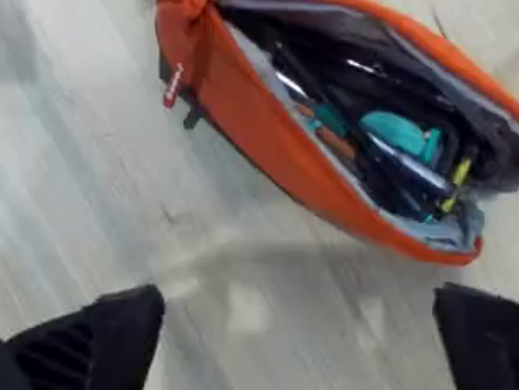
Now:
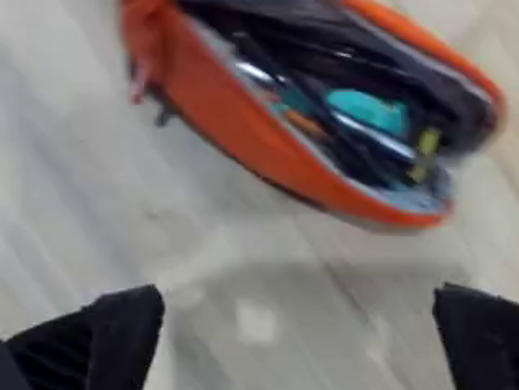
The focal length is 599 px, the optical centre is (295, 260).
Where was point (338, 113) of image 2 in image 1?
[372, 135]
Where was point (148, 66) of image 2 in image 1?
[182, 69]
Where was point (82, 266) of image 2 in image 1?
[92, 262]
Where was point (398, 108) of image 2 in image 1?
[433, 136]
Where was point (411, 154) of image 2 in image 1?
[443, 185]
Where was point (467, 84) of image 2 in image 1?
[510, 122]
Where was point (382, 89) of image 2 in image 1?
[419, 114]
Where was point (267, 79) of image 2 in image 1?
[301, 92]
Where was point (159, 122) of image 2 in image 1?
[187, 123]
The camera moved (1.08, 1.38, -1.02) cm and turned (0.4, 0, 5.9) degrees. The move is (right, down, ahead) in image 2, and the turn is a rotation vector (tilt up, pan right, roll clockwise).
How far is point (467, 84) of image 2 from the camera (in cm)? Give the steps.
Same point in image 1: (510, 122)
Lens distortion: small
Without the rotation = (510, 122) rotated by (-0.4, 0, -5.9) degrees = (495, 105)
Disparity in x = 495 - 467 = 28 px
Pixels from centre = 495 - 295 = 200 px
Depth = (focal length * move right - pixels from centre * move ahead) / disparity = (599 * 1.08 - 200 * (-1.02)) / 28 = (646.92 - (-204)) / 28 = 850.92 / 28 = 30.4 cm
